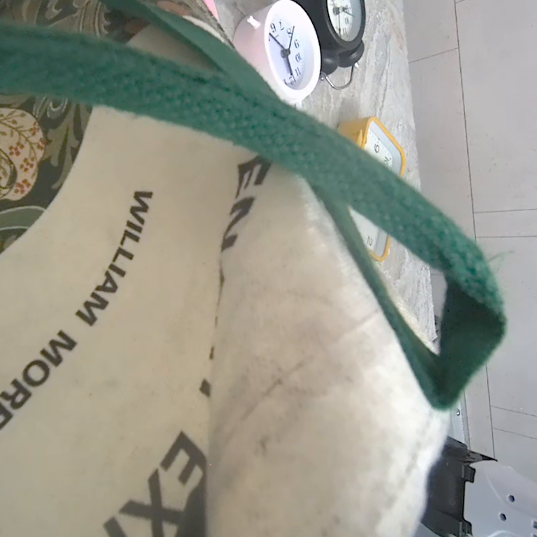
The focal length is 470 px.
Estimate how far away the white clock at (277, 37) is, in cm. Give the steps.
Real span ≈ 9.2 cm
Edge pixels: (254, 12), (317, 81)
Span in the image = √((317 − 254)² + (81 − 12)²) = 93 px
Distance from the camera = focal length × real span / span in the image = 470 × 9.2 / 93 = 46.5 cm
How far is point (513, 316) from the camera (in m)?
0.702
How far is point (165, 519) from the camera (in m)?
0.074
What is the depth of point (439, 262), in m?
0.074
